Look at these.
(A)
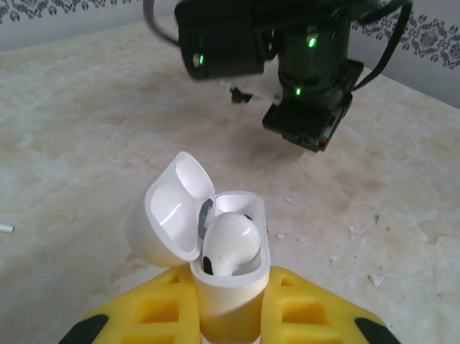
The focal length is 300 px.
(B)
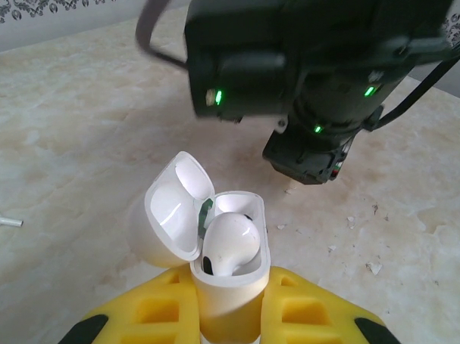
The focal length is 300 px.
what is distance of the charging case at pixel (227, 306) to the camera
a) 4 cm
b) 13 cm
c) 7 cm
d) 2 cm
c)

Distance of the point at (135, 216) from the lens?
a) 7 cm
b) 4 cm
a)

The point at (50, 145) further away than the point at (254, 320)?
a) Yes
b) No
a)

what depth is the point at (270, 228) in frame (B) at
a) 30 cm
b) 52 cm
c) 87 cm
a)

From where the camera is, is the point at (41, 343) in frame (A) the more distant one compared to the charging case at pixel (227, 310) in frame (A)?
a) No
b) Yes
b)

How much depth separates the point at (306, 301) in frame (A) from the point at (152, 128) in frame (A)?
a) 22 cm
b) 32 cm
b)

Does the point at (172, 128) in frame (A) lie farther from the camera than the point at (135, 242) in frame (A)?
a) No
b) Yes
b)

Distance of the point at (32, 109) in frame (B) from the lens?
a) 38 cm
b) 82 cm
a)

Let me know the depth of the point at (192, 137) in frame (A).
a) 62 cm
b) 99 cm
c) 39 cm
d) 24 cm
c)

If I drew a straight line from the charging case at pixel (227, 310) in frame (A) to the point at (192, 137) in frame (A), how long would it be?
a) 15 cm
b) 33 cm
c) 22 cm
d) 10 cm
b)

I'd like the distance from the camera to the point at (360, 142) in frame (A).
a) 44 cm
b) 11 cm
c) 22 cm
a)

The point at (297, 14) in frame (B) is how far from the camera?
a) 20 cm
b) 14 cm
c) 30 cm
b)

